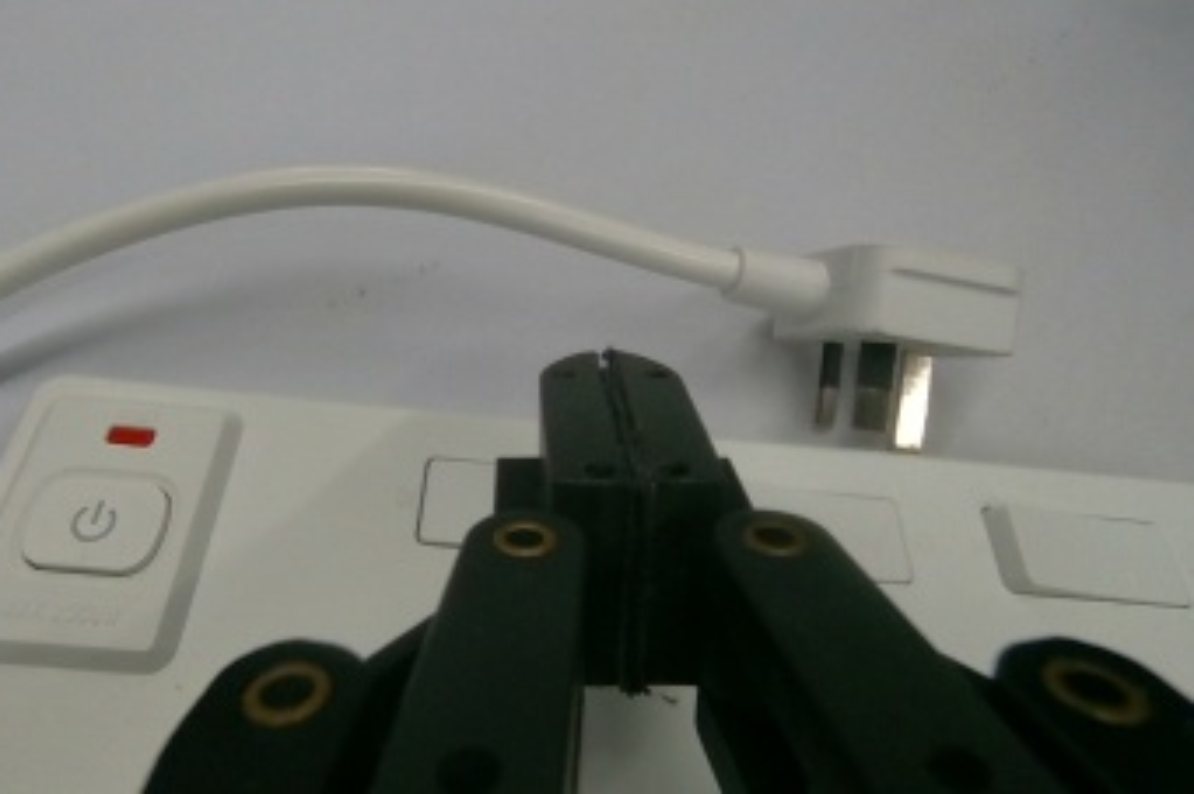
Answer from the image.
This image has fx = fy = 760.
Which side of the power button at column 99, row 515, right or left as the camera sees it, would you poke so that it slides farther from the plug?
right

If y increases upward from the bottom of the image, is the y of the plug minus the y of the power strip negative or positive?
positive

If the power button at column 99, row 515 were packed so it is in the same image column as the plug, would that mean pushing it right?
yes

